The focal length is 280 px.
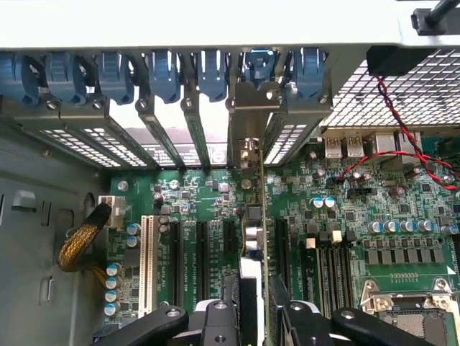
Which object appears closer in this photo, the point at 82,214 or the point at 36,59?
the point at 36,59

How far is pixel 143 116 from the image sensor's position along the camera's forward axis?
0.130m

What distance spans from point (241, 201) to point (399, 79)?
13.5 cm

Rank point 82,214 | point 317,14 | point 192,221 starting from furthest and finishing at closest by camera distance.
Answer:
1. point 192,221
2. point 82,214
3. point 317,14

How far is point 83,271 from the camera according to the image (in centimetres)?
19.6

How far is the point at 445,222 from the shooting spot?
22.7 centimetres

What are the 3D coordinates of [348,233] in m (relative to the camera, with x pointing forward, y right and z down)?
(0.209, 0.088, 0.043)

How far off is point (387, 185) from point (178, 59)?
199mm

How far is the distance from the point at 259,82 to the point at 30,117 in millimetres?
103

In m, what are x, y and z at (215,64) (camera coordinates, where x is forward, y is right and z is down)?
(0.115, -0.005, -0.046)

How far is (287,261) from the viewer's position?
21.7 centimetres

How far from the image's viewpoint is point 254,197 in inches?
9.05

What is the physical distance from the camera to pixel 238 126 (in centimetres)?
14.5

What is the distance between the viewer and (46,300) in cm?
15.7

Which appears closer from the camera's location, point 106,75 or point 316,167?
point 106,75

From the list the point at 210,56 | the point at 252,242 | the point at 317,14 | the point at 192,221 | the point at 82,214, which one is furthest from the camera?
the point at 192,221

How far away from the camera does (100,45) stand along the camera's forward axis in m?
0.086

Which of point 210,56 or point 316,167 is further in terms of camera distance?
point 316,167

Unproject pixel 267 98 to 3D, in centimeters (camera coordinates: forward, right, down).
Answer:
(12.6, 1.7, -3.4)

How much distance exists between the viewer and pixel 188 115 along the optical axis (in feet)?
0.426

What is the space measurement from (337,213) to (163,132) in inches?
6.05

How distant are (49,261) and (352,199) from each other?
21.8 cm

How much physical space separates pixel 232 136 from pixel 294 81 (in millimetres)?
49
